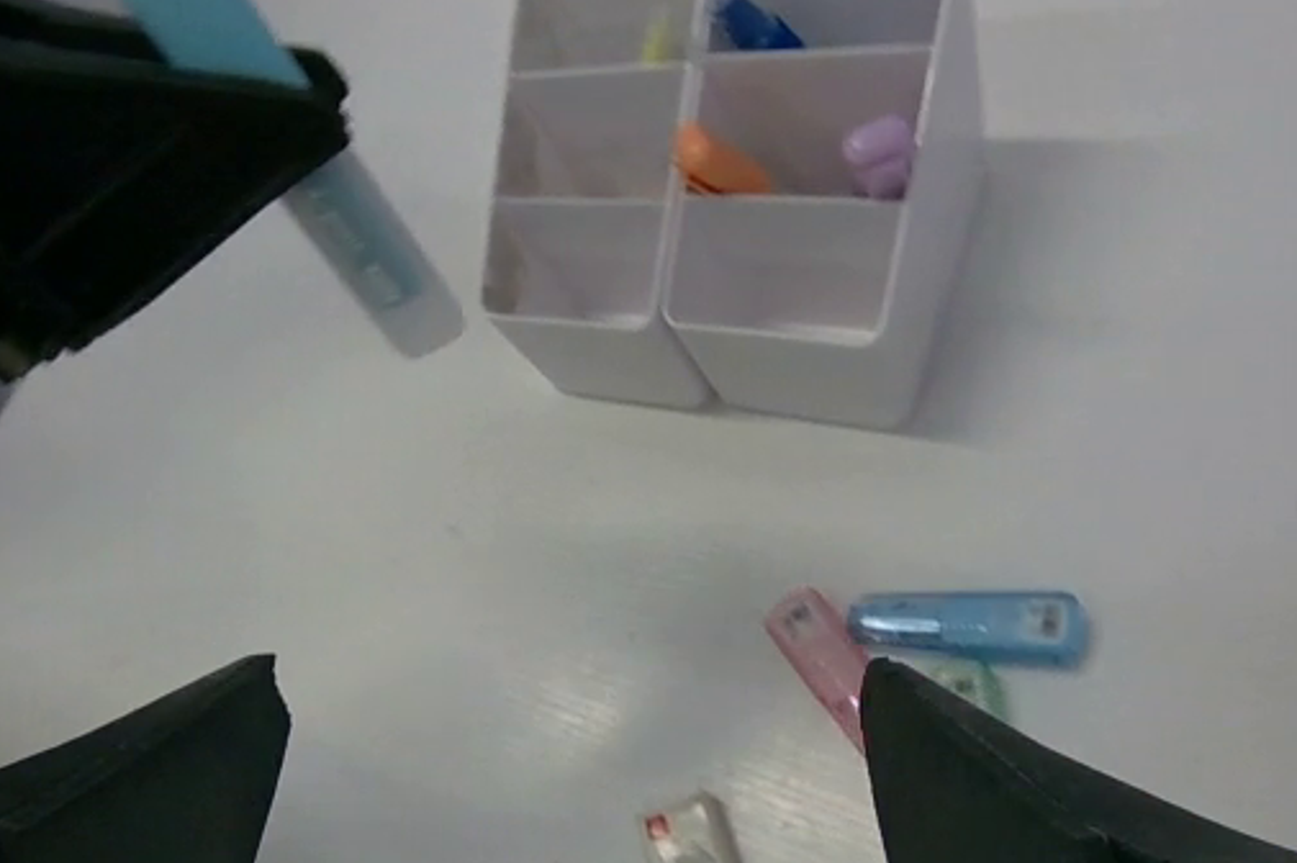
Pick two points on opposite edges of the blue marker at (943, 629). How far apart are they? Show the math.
True size ≈ 8.5 cm
Opposite edges: (851, 629), (1087, 629)
Apparent size = 1087 - 851 = 236 px
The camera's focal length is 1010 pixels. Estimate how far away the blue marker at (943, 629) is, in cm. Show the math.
Depth = focal length × true size / apparent size = 1010 × 8.5 / 236 = 36.4 cm
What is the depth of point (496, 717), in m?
0.46
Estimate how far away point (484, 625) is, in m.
0.48
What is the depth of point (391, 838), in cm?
45.7
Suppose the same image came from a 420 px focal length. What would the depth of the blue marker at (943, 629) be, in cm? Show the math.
Depth = focal length × true size / apparent size = 420 × 8.5 / 236 = 15.1 cm
